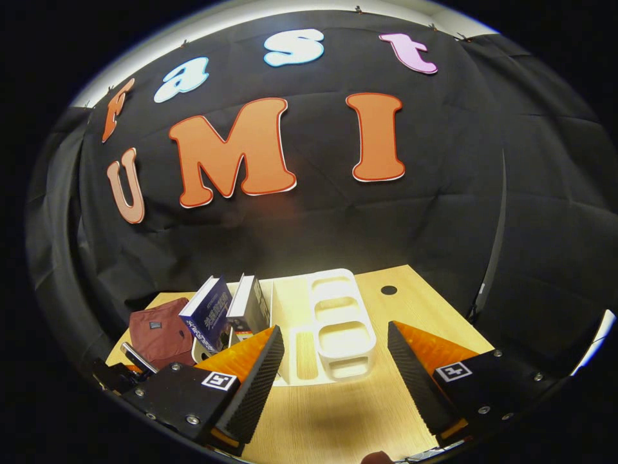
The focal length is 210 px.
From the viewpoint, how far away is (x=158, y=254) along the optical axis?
2.124 ft

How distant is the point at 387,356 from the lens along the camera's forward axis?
1.128ft

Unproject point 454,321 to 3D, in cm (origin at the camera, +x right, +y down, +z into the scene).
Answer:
(36.7, 26.0, 38.2)

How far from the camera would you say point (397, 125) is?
0.453m

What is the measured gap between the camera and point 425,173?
52.5 cm

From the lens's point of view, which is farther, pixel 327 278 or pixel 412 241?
pixel 412 241

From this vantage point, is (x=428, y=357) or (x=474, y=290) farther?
(x=474, y=290)

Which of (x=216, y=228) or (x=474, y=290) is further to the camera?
(x=474, y=290)

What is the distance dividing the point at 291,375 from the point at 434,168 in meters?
0.725

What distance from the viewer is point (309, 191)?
0.538 m

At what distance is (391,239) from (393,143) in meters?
0.345

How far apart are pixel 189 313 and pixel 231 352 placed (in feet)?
0.779

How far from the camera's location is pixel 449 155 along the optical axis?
1.619 ft

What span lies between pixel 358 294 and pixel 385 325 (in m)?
0.180

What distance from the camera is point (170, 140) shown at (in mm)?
436

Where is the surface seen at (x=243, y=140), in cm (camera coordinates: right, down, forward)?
(-17.1, -26.0, 45.8)

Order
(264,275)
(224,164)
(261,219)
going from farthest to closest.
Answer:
1. (264,275)
2. (261,219)
3. (224,164)

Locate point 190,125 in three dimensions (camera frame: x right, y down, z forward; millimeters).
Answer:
(-328, -326, 424)

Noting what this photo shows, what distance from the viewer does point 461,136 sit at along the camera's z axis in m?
0.461

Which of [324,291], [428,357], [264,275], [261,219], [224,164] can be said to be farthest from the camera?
[264,275]

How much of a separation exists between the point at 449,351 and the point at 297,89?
59.7 cm

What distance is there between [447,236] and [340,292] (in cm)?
50.6

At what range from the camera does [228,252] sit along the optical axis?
0.632 meters
